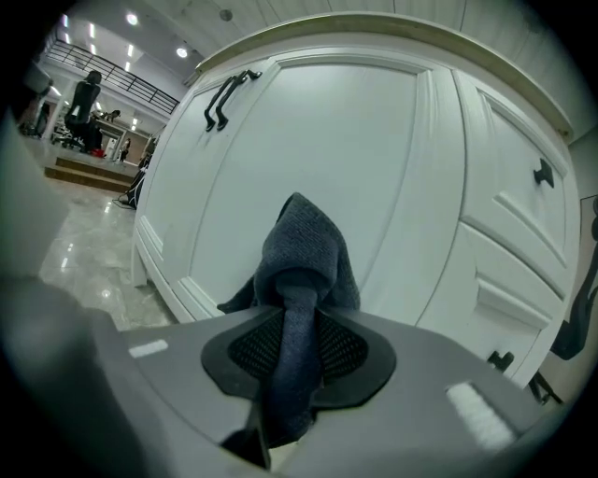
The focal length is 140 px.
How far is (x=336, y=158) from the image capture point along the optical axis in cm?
10.2

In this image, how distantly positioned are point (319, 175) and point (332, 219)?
0.04 m

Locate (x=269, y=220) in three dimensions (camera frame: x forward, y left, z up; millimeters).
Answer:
(119, 29, 12)

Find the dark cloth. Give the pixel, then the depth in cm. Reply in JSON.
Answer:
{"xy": [301, 262], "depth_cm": 9.3}

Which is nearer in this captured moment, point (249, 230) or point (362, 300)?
point (362, 300)

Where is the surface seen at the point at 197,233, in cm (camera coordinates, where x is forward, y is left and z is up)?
(15.0, 13.1, 0.2)

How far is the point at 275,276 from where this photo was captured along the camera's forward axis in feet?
0.32

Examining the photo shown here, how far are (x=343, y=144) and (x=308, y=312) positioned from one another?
131 mm

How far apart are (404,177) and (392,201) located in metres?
0.02

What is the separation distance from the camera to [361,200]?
95mm

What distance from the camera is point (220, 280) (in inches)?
5.33

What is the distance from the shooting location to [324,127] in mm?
107

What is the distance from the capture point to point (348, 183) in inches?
3.88

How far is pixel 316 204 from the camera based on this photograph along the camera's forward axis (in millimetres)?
106

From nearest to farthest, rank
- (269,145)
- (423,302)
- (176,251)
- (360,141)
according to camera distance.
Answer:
(423,302), (360,141), (269,145), (176,251)

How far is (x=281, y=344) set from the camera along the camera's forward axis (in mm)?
83

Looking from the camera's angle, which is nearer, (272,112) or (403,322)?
(403,322)
